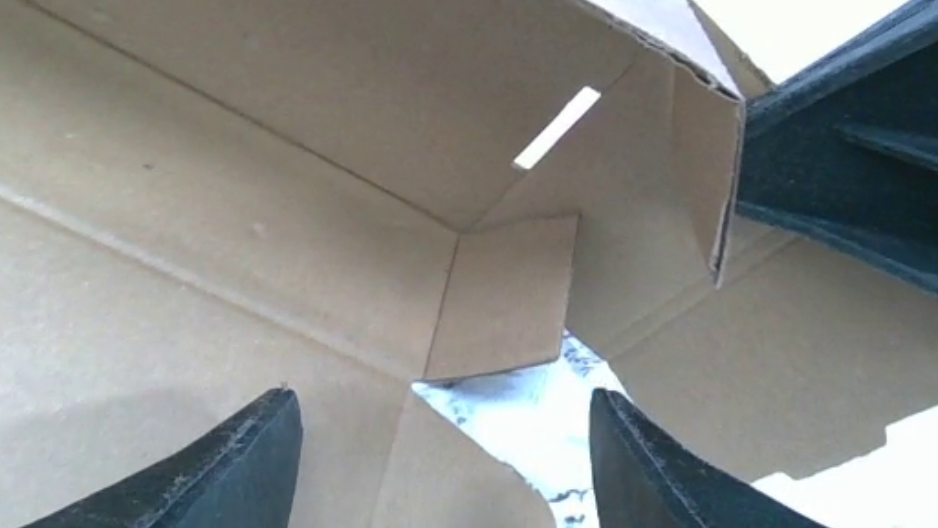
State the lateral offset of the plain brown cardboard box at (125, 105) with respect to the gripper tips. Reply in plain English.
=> 74 mm to the left, approximately.
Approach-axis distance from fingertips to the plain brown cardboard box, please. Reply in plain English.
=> Close to 72 mm.
